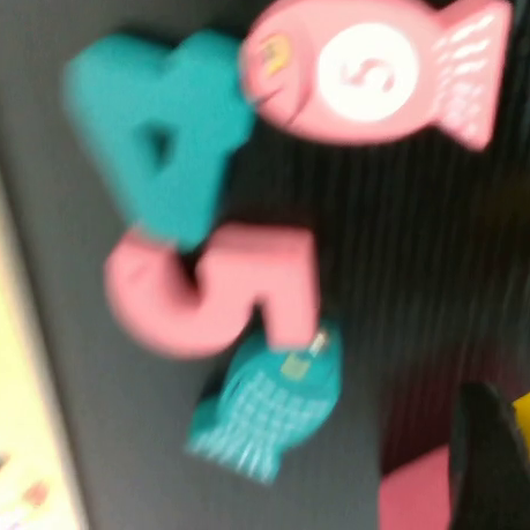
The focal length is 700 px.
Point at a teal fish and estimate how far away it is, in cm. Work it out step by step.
Location: (270, 404)
Edge pixels: (228, 366), (317, 430)
Span in the image = √((317 - 228)² + (430 - 366)²) = 110 px
True span ≈ 2.4 cm
Distance = focal length · true span / span in the image = 700 · 2.4 / 110 = 15.3 cm
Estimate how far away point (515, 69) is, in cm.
12.0
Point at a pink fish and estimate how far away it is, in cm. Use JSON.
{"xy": [367, 73], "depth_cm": 11.0}
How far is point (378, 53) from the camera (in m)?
0.108
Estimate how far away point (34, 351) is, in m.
0.164
